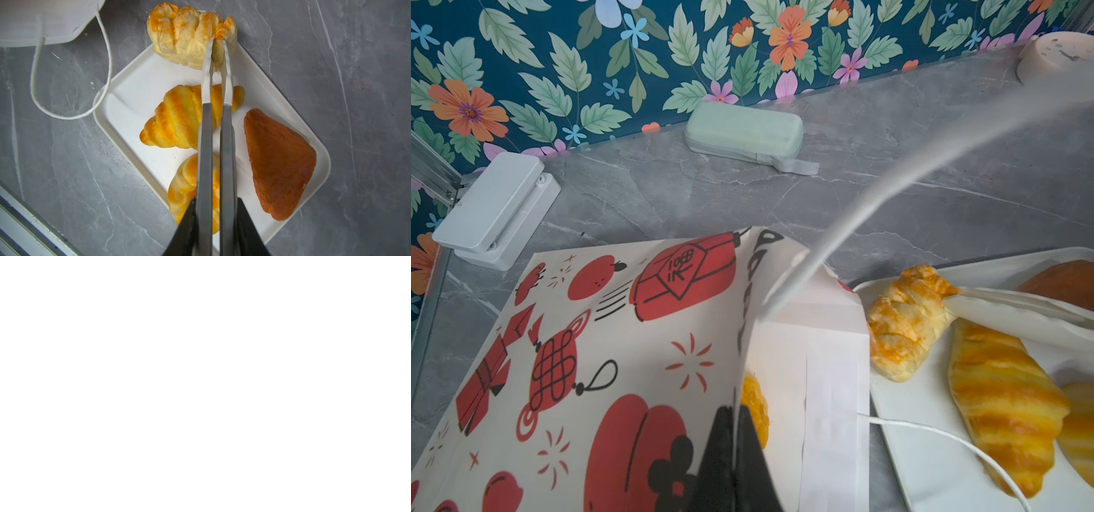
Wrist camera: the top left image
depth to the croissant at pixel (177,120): 0.17 meters
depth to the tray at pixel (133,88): 0.21 meters
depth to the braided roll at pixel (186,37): 0.16 meters
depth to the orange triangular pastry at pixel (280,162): 0.17 meters
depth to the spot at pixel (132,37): 0.22 meters
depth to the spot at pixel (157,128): 0.18 meters
